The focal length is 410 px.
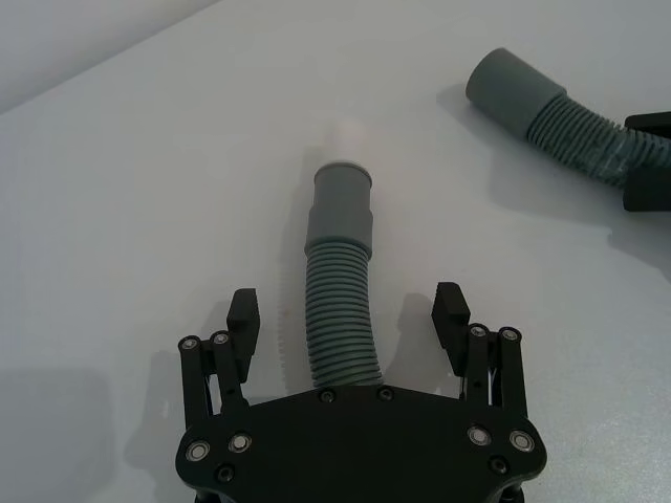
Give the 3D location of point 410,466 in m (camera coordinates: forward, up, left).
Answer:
(0.090, -0.047, -0.017)

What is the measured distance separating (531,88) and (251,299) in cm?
15.3

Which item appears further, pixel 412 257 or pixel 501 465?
pixel 412 257

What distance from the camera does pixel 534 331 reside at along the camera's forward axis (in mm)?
155

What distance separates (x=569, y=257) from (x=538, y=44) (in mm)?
147

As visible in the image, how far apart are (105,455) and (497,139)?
0.217 m

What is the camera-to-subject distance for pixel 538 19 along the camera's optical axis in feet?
0.832

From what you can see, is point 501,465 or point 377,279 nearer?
point 501,465

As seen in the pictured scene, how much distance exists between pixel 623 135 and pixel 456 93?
0.083 meters

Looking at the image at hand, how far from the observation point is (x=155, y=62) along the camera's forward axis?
25.6 cm

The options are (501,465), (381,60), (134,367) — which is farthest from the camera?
(381,60)

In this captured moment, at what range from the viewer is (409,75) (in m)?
0.227

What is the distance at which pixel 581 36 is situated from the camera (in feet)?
0.813

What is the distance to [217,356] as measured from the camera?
0.445 feet

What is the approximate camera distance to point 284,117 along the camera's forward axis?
22.4 cm

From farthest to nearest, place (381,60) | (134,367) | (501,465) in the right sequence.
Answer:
(381,60) > (134,367) > (501,465)

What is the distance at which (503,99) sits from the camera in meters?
0.191

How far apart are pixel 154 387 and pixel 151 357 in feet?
0.040

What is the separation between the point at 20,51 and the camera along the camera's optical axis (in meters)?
0.255

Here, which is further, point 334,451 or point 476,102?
point 476,102

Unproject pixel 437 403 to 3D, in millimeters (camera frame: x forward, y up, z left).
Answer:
(102, -38, -26)

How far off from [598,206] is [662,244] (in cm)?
2.9

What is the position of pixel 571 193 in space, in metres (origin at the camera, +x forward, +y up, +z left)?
(0.186, 0.027, -0.108)
